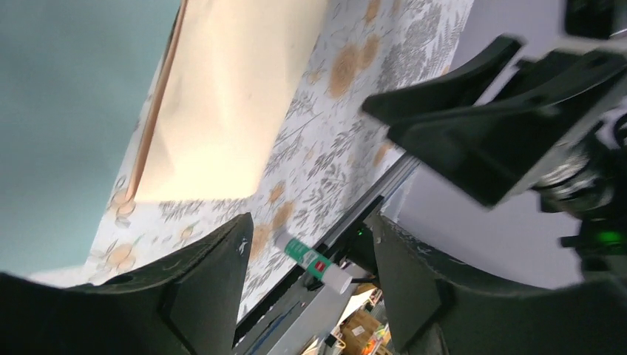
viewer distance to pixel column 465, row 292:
6.1 cm
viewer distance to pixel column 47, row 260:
13.9 cm
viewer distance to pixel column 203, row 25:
14.7 cm
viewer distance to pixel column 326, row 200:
38.4 cm
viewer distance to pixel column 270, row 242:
31.4 cm
